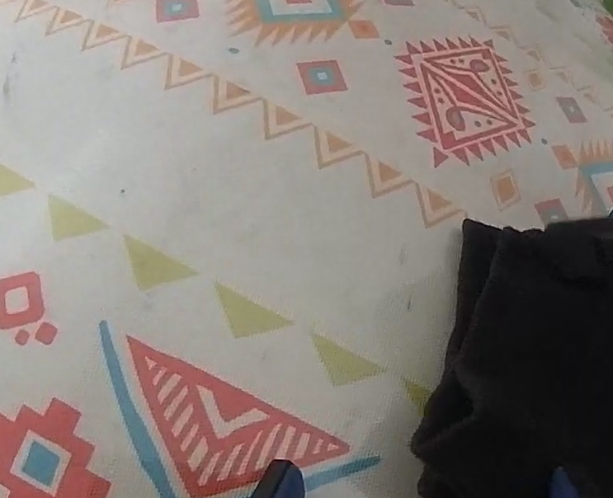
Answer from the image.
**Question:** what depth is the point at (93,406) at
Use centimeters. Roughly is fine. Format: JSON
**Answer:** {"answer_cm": 12}

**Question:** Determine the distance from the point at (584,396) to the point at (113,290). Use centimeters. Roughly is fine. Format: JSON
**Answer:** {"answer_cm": 15}

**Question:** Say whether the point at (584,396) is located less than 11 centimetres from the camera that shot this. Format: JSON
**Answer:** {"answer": false}

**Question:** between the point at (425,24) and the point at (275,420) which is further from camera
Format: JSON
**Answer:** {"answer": "point at (425,24)"}

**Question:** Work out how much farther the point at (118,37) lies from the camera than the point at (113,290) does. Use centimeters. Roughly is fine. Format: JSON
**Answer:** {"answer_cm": 5}

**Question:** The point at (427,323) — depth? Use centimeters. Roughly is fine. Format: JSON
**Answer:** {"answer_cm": 16}

